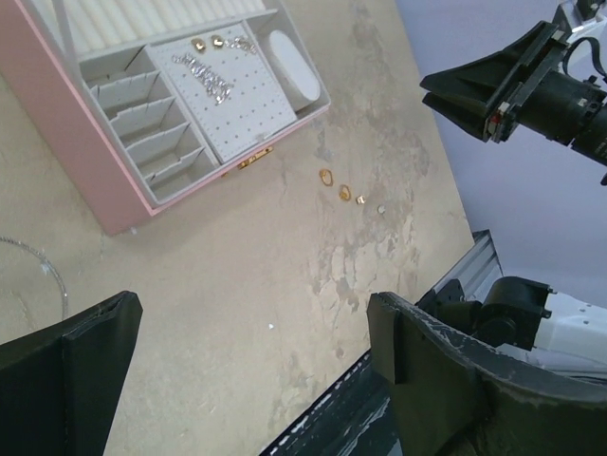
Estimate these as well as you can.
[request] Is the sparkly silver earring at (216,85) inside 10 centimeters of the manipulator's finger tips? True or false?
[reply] False.
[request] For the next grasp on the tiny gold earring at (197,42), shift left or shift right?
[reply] My answer: left.
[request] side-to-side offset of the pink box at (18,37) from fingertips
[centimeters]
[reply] It's 15.2 centimeters left.
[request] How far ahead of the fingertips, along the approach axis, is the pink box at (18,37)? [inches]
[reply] Roughly 6.7 inches ahead of the tips.
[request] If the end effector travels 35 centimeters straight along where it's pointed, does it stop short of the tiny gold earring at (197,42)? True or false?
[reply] False.
